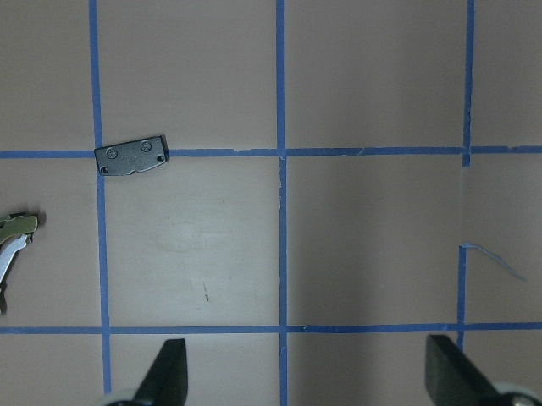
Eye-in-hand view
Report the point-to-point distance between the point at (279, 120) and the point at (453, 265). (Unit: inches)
approximately 11.9 inches
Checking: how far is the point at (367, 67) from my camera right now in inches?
approximately 20.0 inches
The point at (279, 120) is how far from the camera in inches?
approximately 20.2 inches
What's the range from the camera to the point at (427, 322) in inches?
approximately 21.0 inches
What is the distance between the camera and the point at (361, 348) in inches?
approximately 21.1 inches
